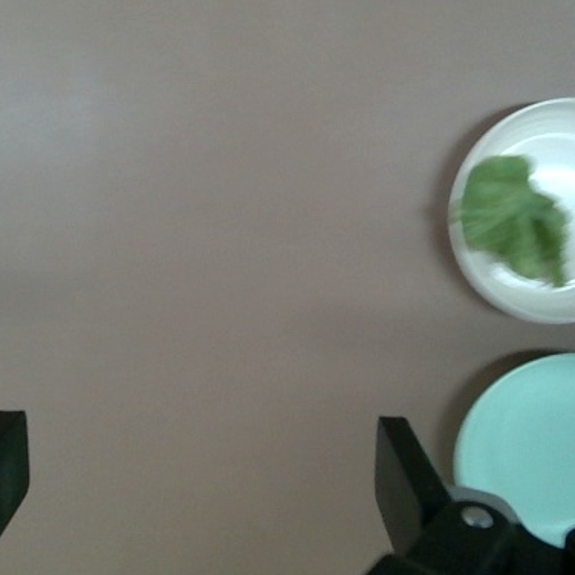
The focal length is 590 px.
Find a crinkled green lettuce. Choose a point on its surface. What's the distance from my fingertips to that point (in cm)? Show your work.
Where the fingertips would meet: pixel (203, 444), depth ≈ 16.4 cm
Crinkled green lettuce: pixel (513, 222), depth ≈ 50.6 cm
Forward = object depth - fingertip depth = 50.6 - 16.4 = 34.2 cm
Right of the fingertips ≈ 24.4 cm
Down from the fingertips ≈ -6.1 cm
Total distance = √(forward² + right² + down²) = √(34.2² + 24.4² + (-6.1)²) = 42.5 cm
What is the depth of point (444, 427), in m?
0.558
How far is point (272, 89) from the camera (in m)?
0.535
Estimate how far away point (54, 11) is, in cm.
53.2
